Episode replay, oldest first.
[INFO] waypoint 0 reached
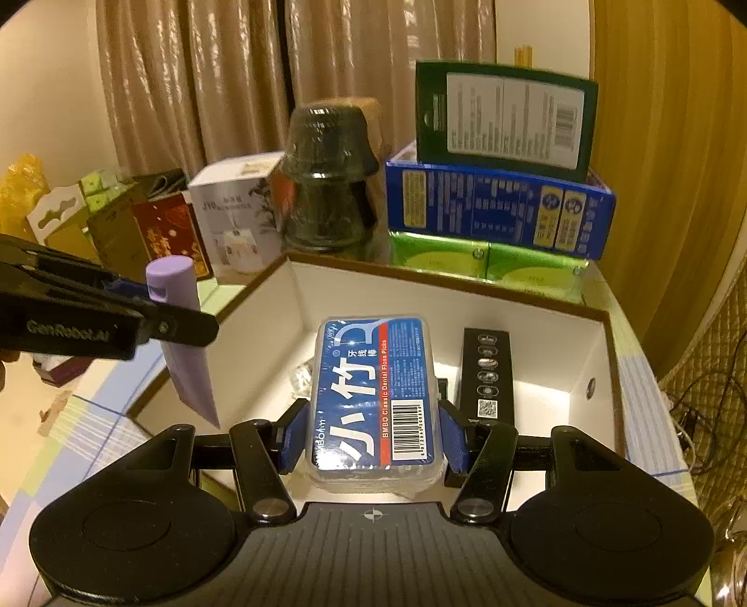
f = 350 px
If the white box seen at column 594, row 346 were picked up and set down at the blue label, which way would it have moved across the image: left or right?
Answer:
left
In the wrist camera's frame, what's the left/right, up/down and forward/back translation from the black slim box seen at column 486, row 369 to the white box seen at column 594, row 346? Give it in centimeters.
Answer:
11.7 cm right, 1.6 cm up, 0.9 cm forward
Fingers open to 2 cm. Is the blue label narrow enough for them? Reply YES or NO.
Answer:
NO
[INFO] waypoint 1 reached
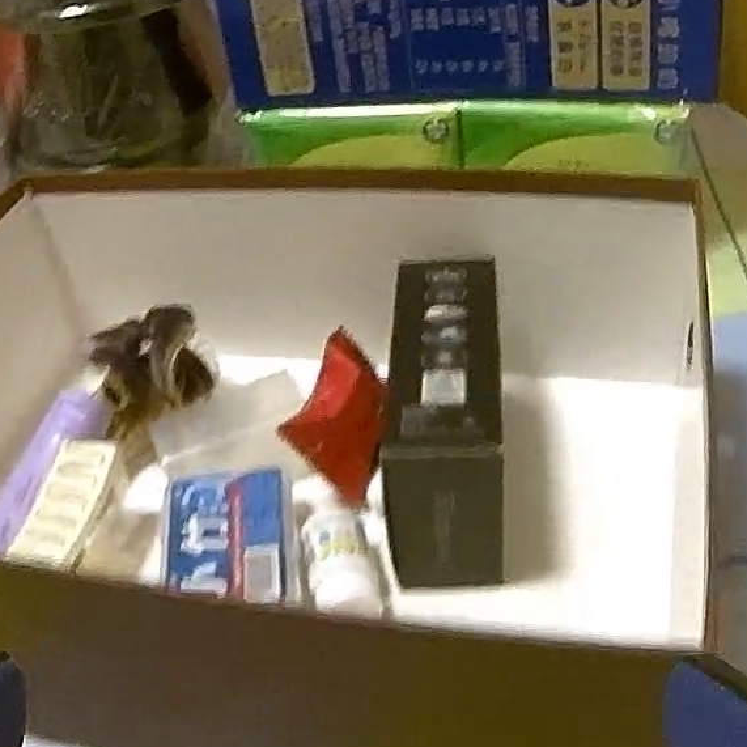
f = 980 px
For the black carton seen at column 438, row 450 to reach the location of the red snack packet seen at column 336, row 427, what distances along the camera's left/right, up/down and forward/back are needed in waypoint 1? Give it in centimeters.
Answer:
3.7 cm left, 0.8 cm up, 7.1 cm forward
